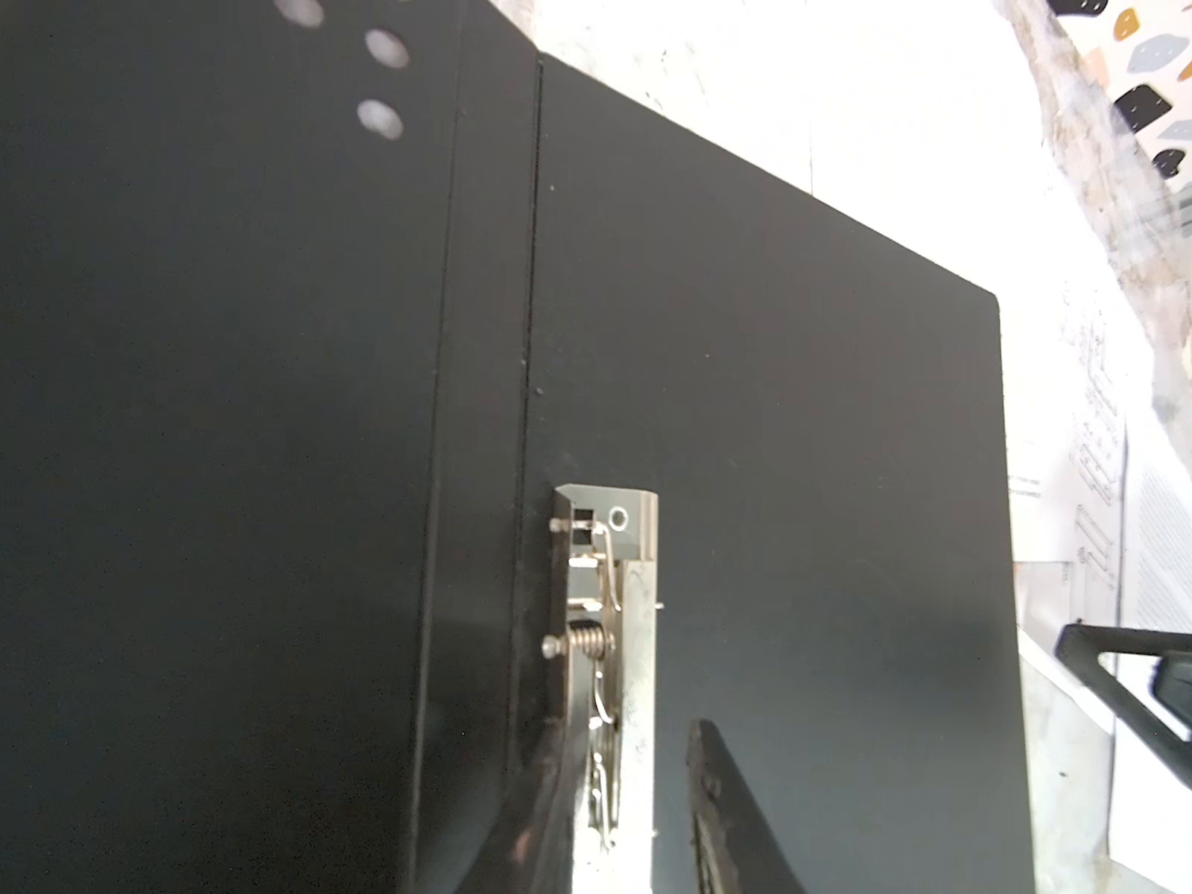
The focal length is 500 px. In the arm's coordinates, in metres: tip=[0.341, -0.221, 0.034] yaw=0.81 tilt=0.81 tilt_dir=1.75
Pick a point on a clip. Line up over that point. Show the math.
Clip: at (617, 619)
Where the gripper would land: (587, 732)
Offset right in the image ≈ 0.005 m
Offset up in the image ≈ 0.022 m
Image right, in the arm's axes = (cos(yaw), sin(yaw)) = (cos(0.81), sin(0.81)) = (0.689, 0.724)
Image up, in the arm's axes = (-sin(yaw), cos(yaw)) = (-0.724, 0.689)
Move = offset right * image right + offset up * image up = 0.005 * (0.689, 0.724) + 0.022 * (-0.724, 0.689) = (-0.012, 0.019) m
New position = tip + move = (0.341, -0.221) + (-0.012, 0.019) = (0.329, -0.202) m
Length of the move = sqrt((-0.012)^2 + 0.019^2) = 0.022 m
Lined up before the move (within 0.02 m)? 0.022 >= 0.02, so no
